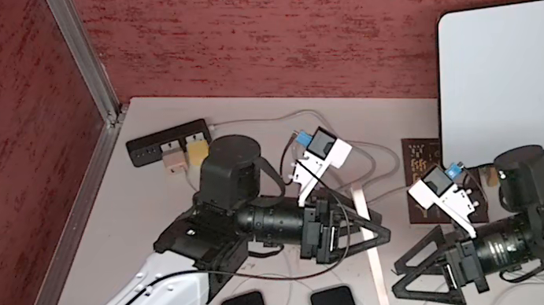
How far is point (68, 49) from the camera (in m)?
1.108
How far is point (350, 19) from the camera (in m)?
1.099
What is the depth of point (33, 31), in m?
0.989
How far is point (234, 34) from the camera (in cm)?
112.4
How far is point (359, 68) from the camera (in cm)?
119.2
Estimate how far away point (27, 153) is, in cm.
96.9
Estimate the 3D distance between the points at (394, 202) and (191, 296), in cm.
57.1
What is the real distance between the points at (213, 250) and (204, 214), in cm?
5.8
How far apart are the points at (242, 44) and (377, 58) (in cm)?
27.4
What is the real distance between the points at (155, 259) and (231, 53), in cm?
66.9
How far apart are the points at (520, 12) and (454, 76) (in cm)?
15.1
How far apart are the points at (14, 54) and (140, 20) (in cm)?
23.9
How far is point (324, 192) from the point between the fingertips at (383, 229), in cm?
8.7
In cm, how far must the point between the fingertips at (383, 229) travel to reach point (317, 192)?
9.2
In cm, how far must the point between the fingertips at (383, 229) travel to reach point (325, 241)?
9.3
